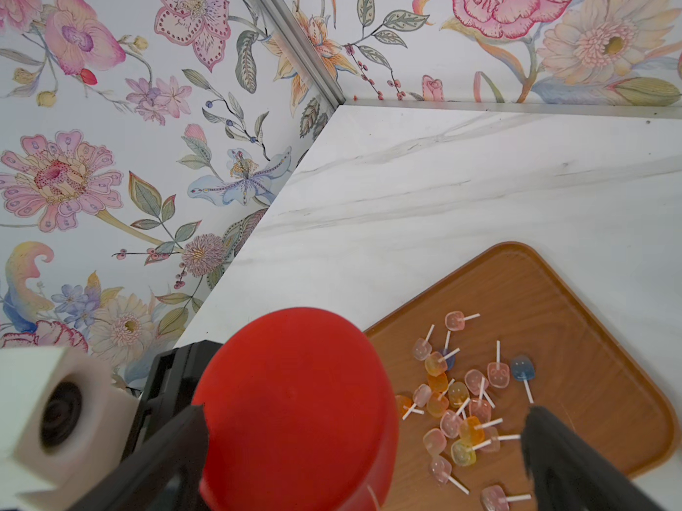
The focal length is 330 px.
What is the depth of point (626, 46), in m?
0.37
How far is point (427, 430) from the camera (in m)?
0.34
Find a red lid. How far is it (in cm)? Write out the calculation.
Pixel: (295, 398)
Edge pixels: (209, 432), (394, 407)
Span in pixels = √((394 - 209)² + (432 - 407)²) = 187 px
True span ≈ 5.5 cm
Distance = focal length × true span / span in pixels = 330 × 5.5 / 187 = 9.7 cm
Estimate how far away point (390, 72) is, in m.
0.64
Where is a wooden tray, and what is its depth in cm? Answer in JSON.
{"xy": [589, 384], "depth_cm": 29.2}
